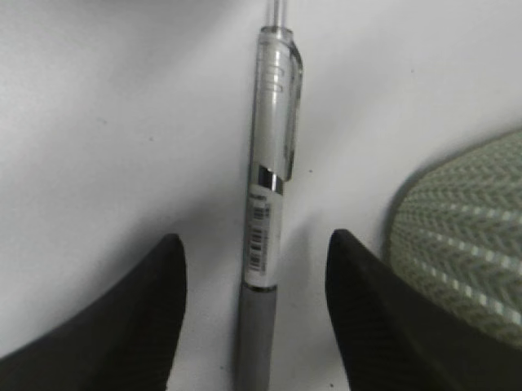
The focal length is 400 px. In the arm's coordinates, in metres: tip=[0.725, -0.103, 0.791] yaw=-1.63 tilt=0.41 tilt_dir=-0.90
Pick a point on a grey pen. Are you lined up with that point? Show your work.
Grey pen: pixel (270, 212)
Going straight down, the gripper lands at: (248, 253)
Gap right in the image ≈ 0.007 m
Gap up in the image ≈ 0.013 m
Image right, in the arm's axes = (cos(yaw), sin(yaw)) = (cos(-1.63), sin(-1.63)) = (-0.059, -0.998)
Image up, in the arm's axes = (-sin(yaw), cos(yaw)) = (0.998, -0.059)
Move = gap right × image right + gap up × image up = 0.007 × (-0.059, -0.998) + 0.013 × (0.998, -0.059) = (0.013, -0.008) m
New position = tip + move = (0.725, -0.103) + (0.013, -0.008) = (0.738, -0.111) m
Length of the move = √(0.013² + (-0.008)²) = 0.015 m
Lined up (within 0.02 m)? 0.015 < 0.02, so yes
